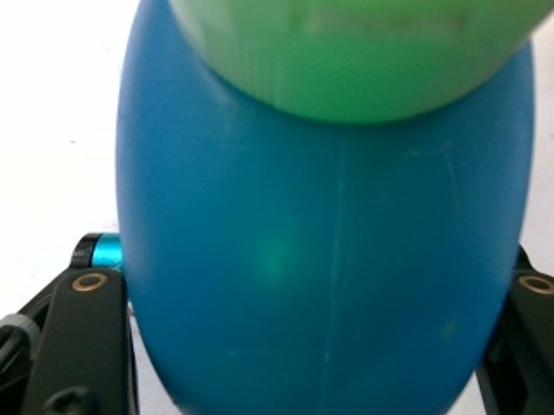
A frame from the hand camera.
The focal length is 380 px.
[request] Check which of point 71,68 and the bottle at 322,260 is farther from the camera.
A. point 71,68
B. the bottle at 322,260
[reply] A.
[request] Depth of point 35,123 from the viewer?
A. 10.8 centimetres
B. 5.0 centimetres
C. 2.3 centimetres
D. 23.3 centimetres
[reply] D.
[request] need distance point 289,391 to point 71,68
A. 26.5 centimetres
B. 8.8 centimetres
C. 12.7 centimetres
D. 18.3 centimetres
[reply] A.
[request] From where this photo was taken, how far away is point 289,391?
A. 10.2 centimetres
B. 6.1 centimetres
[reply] B.
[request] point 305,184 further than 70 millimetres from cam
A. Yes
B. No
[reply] B.
